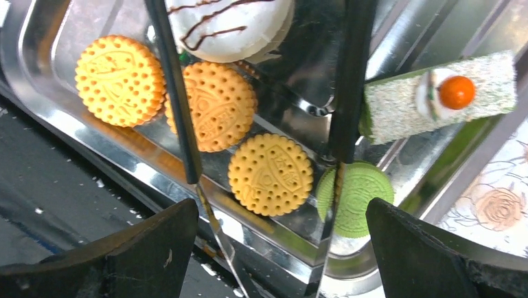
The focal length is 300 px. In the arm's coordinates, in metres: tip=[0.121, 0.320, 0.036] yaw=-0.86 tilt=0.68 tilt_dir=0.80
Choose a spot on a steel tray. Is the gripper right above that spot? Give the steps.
Steel tray: pixel (51, 27)
Spot straight below the gripper: (285, 193)
Error right in the image ≈ -0.130 m
Error up in the image ≈ 0.093 m
Image right, in the arm's axes = (cos(yaw), sin(yaw)) = (cos(-0.86), sin(-0.86)) = (0.652, -0.758)
Image up, in the arm's axes = (-sin(yaw), cos(yaw)) = (0.758, 0.652)
Move = error right × image right + error up × image up = -0.130 × (0.652, -0.758) + 0.093 × (0.758, 0.652) = (-0.014, 0.159) m
New position = tip + move = (0.121, 0.320) + (-0.014, 0.159) = (0.107, 0.479) m
Length of the move = √((-0.014)² + 0.159²) = 0.160 m
Lined up (within 0.02 m)? 0.160 ≥ 0.02, so no
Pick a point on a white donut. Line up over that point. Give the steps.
White donut: pixel (225, 29)
Spot straight below the gripper: (285, 193)
Error right in the image ≈ -0.024 m
Error up in the image ≈ 0.081 m
Image right, in the arm's axes = (cos(yaw), sin(yaw)) = (cos(-0.86), sin(-0.86)) = (0.652, -0.758)
Image up, in the arm's axes = (-sin(yaw), cos(yaw)) = (0.758, 0.652)
Move = error right × image right + error up × image up = -0.024 × (0.652, -0.758) + 0.081 × (0.758, 0.652) = (0.046, 0.071) m
New position = tip + move = (0.121, 0.320) + (0.046, 0.071) = (0.167, 0.391) m
Length of the move = √(0.046² + 0.071²) = 0.085 m
Lined up already (within 0.02 m)? 0.085 ≥ 0.02, so no
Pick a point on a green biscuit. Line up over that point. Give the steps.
Green biscuit: pixel (366, 182)
Spot straight below the gripper: (285, 193)
Error right in the image ≈ 0.046 m
Error up in the image ≈ 0.006 m
Image right, in the arm's axes = (cos(yaw), sin(yaw)) = (cos(-0.86), sin(-0.86)) = (0.652, -0.758)
Image up, in the arm's axes = (-sin(yaw), cos(yaw)) = (0.758, 0.652)
Move = error right × image right + error up × image up = 0.046 × (0.652, -0.758) + 0.006 × (0.758, 0.652) = (0.035, -0.031) m
New position = tip + move = (0.121, 0.320) + (0.035, -0.031) = (0.156, 0.289) m
Length of the move = √(0.035² + (-0.031)²) = 0.047 m
Lined up already (within 0.02 m)? 0.047 ≥ 0.02, so no
